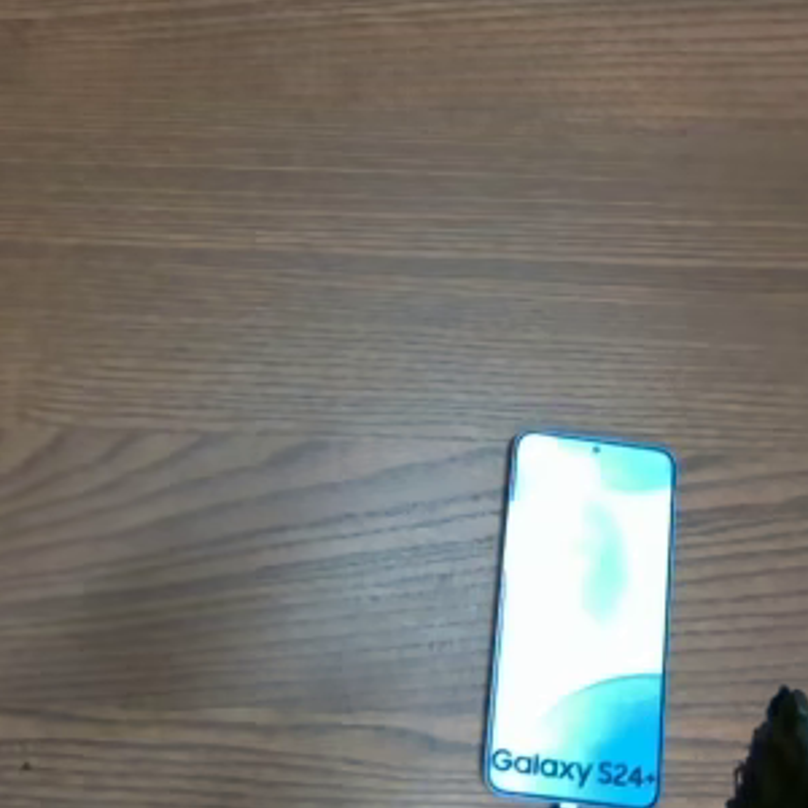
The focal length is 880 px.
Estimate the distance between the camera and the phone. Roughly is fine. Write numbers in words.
thirty-nine centimetres
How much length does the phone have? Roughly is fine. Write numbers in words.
sixteen centimetres
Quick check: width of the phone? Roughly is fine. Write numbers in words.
seven centimetres
